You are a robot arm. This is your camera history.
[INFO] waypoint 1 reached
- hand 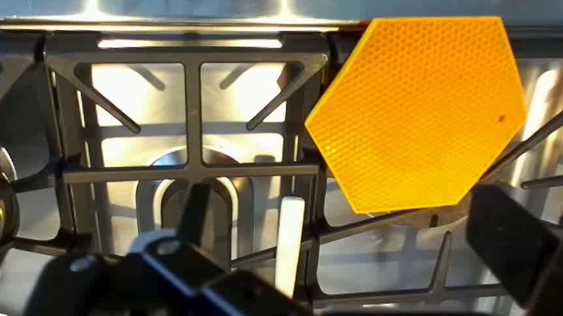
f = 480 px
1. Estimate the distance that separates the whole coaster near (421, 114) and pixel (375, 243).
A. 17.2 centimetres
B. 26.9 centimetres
A
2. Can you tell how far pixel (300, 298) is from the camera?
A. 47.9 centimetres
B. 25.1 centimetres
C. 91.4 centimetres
A
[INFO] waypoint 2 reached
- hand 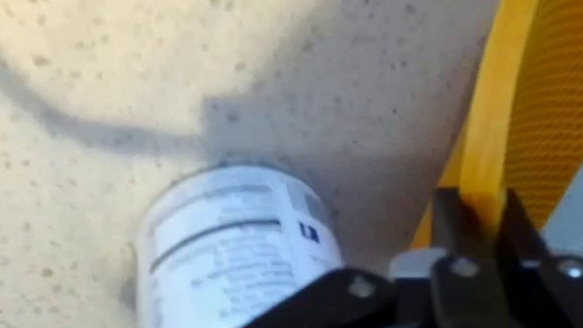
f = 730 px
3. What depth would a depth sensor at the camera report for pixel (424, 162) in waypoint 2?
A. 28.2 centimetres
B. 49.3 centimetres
A
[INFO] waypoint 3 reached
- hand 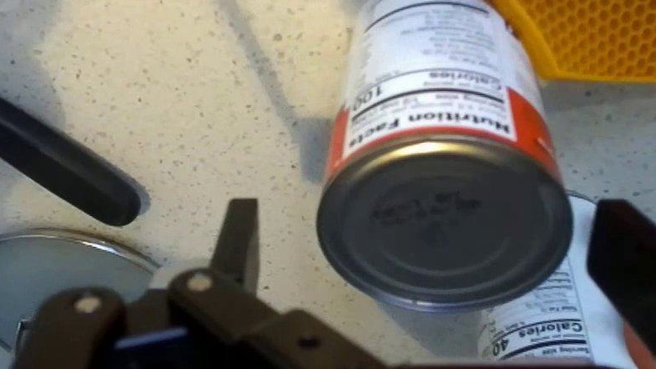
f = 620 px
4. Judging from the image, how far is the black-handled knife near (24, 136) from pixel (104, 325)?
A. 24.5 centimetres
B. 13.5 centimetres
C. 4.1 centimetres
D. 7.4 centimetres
A
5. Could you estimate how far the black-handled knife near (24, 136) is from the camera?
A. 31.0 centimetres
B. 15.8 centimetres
A
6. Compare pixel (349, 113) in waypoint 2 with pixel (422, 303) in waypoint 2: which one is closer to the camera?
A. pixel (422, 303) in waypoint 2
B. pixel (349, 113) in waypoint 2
A
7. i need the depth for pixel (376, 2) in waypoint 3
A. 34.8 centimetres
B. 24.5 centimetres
B
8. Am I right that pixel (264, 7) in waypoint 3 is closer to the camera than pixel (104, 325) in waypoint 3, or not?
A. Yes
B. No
B
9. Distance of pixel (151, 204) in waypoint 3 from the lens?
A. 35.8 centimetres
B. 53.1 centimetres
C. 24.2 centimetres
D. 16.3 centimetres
A
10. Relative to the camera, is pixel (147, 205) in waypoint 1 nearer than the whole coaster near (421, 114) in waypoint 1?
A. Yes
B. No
B
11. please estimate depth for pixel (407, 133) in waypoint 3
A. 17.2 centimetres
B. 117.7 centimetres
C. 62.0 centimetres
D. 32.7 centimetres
A
